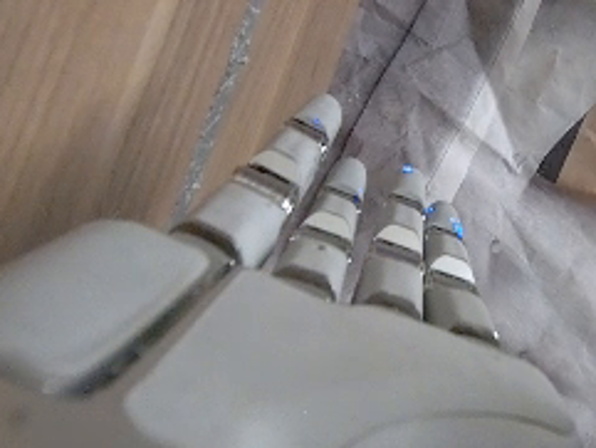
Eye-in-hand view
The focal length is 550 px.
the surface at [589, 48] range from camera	46.7 centimetres
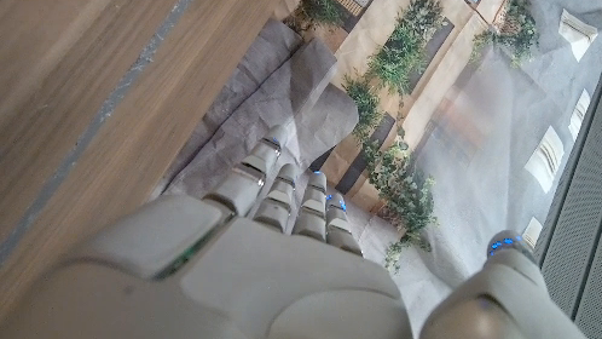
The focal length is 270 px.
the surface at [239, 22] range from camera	43.8 centimetres
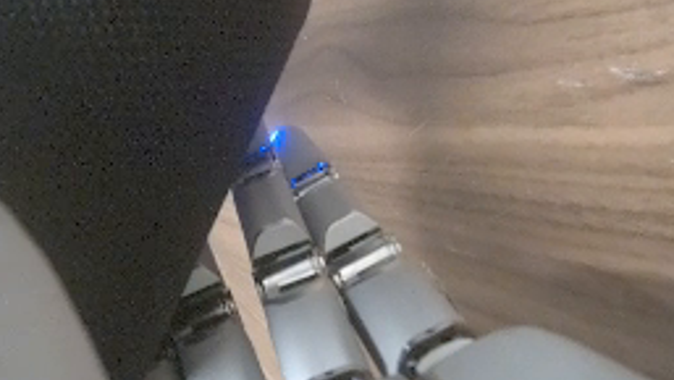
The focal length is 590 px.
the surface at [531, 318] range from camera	19.2 centimetres
